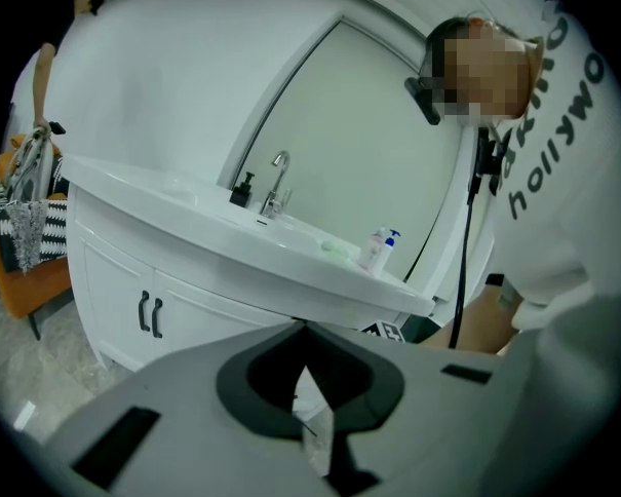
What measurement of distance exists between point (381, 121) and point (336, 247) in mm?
974

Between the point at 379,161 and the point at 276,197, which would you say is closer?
the point at 276,197

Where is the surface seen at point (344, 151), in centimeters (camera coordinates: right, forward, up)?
(21.2, 85.7, 60.1)

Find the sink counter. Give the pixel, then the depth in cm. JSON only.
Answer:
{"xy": [236, 240], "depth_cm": 20.2}

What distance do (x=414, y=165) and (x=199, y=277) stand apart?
143.0cm

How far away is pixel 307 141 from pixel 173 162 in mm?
714

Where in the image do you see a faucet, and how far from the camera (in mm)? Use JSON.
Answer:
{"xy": [278, 184], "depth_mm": 594}

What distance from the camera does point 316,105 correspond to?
2.411 ft

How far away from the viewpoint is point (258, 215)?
0.594 m

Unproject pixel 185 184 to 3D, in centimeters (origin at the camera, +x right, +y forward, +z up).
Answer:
(-49.3, 48.3, 25.3)

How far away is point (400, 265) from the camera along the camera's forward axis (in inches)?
48.42

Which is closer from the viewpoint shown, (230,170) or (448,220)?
(230,170)

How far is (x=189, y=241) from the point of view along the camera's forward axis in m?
0.190

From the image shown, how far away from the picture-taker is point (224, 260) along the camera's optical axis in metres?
0.246

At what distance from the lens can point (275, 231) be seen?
1.872ft

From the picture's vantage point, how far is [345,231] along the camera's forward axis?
1018 mm

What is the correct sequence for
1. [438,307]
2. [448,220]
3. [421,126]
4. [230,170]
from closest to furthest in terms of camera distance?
[230,170] → [421,126] → [448,220] → [438,307]

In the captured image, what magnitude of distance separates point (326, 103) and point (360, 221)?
2.621 feet

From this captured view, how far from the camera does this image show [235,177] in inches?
29.79
